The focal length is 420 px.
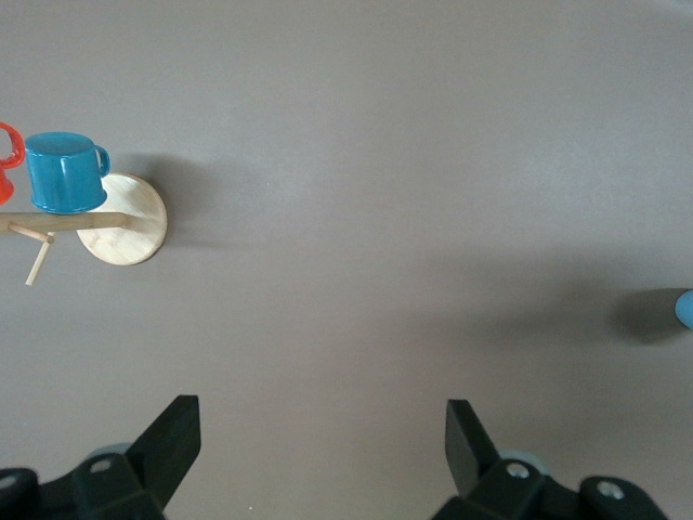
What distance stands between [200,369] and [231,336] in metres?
0.072

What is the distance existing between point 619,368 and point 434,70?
0.507m

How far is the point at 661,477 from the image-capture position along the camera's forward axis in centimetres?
63.4

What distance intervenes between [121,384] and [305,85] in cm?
52.3

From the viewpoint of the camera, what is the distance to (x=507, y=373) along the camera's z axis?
620mm

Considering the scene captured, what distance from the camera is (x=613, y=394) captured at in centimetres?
62.0

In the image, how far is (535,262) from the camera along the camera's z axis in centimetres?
59.9

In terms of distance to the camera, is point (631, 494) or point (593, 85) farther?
point (593, 85)

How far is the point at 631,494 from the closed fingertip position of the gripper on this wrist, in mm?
102

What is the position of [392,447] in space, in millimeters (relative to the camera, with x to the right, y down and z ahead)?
(65, 280, 640)

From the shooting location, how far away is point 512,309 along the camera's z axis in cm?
60.8

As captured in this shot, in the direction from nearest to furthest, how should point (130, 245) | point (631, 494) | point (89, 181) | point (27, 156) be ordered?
1. point (631, 494)
2. point (27, 156)
3. point (89, 181)
4. point (130, 245)

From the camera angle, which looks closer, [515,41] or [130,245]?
[515,41]

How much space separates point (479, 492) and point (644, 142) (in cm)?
64.1

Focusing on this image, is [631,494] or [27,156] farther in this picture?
[27,156]

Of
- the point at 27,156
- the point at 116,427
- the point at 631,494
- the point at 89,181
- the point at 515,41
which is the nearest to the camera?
the point at 631,494

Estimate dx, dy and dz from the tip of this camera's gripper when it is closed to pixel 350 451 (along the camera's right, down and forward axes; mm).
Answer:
(11, 224, 478)

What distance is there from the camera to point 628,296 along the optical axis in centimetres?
60.1

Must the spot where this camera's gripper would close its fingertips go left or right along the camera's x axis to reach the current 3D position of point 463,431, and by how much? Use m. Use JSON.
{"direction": "right", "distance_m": 0.045}

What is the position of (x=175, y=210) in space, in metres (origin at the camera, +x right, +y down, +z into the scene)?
(-0.251, -0.078, 0.603)

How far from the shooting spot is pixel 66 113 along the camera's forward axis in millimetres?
590

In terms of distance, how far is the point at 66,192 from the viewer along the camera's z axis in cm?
45.0

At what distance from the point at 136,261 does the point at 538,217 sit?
577 millimetres

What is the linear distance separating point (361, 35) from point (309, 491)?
2.219 ft

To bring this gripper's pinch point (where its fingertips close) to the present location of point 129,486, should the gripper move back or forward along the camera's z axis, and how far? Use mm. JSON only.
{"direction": "back", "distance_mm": 60}

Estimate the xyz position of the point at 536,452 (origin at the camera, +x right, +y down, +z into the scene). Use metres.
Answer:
(0.284, 0.286, 0.635)

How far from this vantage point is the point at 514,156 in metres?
0.581
